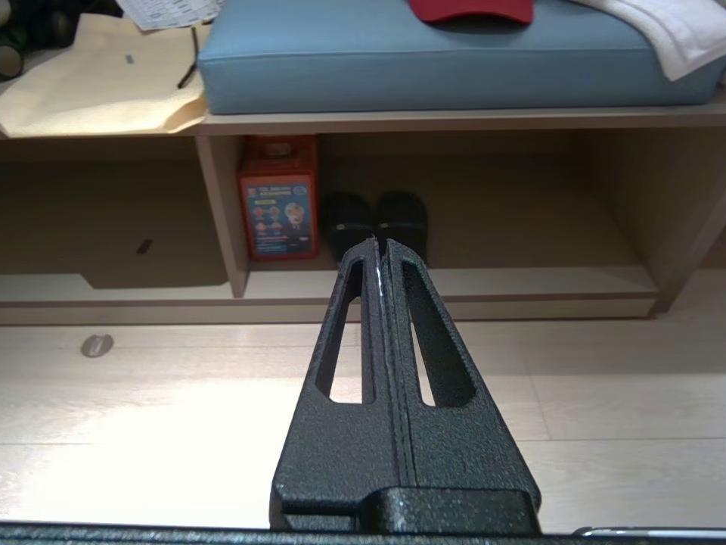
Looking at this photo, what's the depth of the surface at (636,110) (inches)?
27.7 inches.
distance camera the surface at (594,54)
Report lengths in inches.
26.1 inches.
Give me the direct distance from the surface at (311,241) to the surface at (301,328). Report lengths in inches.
6.7 inches.
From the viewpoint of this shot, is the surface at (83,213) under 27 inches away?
No.
